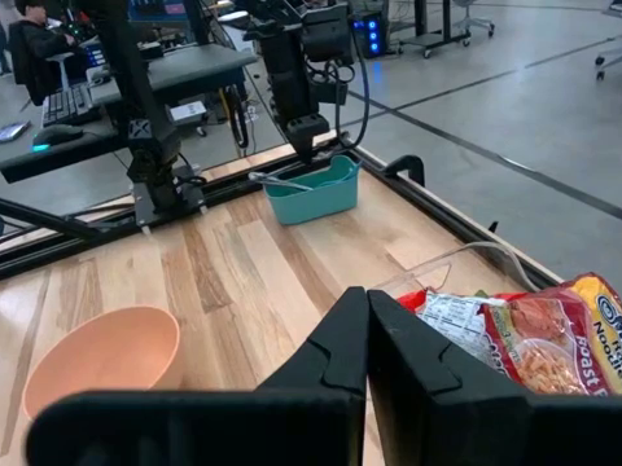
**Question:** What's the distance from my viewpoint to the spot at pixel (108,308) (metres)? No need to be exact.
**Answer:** 0.61 metres

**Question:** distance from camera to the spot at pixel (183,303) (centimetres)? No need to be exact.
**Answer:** 59 centimetres

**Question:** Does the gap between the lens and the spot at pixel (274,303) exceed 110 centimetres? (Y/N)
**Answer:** N

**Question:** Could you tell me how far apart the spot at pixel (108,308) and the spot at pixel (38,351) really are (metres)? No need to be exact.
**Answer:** 0.10 metres

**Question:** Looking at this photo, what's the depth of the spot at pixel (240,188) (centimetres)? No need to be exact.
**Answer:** 82 centimetres

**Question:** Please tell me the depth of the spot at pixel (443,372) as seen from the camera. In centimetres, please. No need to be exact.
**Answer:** 6 centimetres

